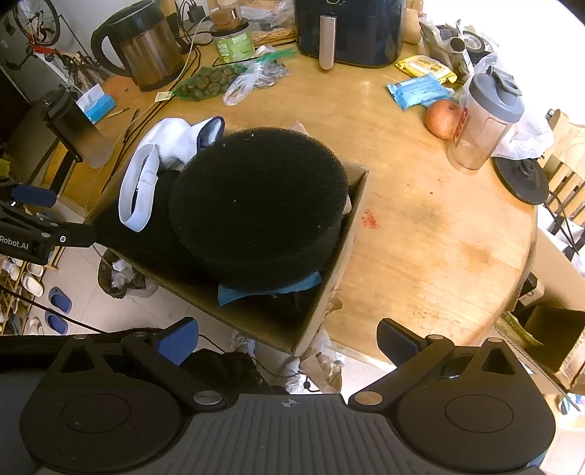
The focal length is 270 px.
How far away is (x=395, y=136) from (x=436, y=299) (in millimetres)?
285

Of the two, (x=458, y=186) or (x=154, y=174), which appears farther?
(x=458, y=186)

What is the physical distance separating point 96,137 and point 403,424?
0.653 metres

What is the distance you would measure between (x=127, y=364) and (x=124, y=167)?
25.6 cm

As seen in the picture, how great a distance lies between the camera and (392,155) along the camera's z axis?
413mm

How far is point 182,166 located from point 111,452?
239 mm

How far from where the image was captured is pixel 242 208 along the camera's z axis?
16.7 cm

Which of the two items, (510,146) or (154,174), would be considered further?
(510,146)

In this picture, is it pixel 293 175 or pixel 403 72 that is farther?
pixel 403 72

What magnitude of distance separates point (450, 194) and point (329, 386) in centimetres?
33.9

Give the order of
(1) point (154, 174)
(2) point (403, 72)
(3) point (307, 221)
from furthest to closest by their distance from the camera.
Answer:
(2) point (403, 72) > (1) point (154, 174) > (3) point (307, 221)

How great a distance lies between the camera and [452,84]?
454 millimetres

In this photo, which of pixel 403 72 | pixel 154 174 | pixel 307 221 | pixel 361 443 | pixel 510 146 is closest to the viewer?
pixel 361 443

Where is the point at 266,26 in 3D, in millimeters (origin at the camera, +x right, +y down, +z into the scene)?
(-65, -654, 586)

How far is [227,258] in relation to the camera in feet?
0.502

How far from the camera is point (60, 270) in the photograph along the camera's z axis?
1.270 m

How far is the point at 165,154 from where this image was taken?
225 mm

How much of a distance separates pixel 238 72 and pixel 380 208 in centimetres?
43.0

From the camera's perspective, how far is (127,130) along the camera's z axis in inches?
20.64

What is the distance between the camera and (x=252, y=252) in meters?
0.153

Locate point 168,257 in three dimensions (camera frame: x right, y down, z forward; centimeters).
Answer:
(-8.8, 0.3, 18.8)

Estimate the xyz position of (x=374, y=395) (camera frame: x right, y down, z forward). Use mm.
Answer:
(22, 37, 62)

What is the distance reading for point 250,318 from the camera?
189 millimetres
